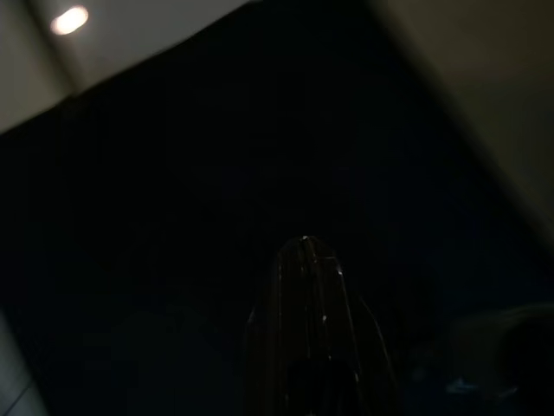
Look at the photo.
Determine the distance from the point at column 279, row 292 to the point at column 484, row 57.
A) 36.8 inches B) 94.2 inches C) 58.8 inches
A

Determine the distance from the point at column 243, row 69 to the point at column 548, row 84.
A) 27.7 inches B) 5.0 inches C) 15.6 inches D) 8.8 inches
A

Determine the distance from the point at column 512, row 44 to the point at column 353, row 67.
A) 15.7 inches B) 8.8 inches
A

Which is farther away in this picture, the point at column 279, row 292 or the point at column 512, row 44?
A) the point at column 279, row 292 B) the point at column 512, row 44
B

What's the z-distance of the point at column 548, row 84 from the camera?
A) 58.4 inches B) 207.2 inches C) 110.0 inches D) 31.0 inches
D

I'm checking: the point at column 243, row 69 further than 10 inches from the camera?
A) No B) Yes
B

